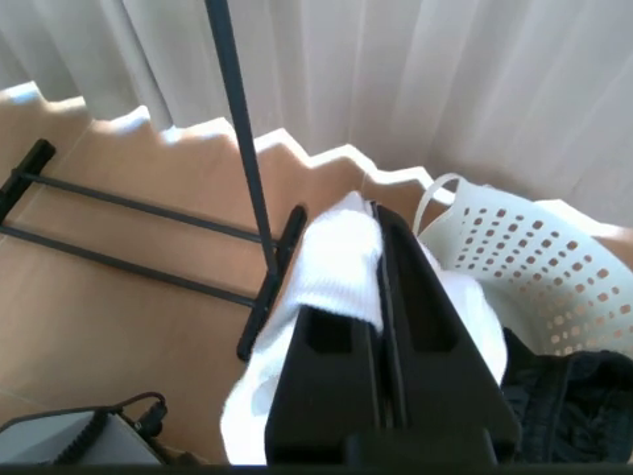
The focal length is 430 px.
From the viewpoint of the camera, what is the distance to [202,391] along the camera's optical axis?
3.035ft

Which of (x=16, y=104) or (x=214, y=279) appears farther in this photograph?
(x=16, y=104)

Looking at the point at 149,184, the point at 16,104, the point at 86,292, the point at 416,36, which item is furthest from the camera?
the point at 16,104

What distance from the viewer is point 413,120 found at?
1.00 m

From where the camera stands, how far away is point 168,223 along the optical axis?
113.1cm

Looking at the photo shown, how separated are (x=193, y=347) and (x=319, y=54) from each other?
701 mm

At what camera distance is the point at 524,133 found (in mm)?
931

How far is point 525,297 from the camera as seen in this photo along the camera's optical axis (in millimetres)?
943

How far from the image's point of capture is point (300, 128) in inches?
44.56

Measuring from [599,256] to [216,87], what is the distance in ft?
3.12

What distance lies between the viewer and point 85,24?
104.1 centimetres

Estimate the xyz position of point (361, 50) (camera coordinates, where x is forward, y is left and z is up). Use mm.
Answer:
(928, -100, 406)

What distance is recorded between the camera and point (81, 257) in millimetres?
1085

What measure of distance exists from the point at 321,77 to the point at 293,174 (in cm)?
31.5

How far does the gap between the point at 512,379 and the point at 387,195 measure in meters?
0.66

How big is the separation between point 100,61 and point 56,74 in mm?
203

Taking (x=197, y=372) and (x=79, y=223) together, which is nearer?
(x=197, y=372)

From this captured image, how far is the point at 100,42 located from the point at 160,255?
555 mm

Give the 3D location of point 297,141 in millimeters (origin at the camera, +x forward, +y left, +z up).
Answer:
(1189, 52, 264)

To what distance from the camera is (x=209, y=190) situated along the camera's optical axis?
1.18 m

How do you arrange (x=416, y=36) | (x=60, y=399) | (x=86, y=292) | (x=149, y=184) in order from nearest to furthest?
(x=416, y=36), (x=60, y=399), (x=86, y=292), (x=149, y=184)

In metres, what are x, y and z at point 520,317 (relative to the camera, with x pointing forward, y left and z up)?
(0.955, -0.465, -0.182)

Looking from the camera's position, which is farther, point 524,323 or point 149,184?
point 149,184
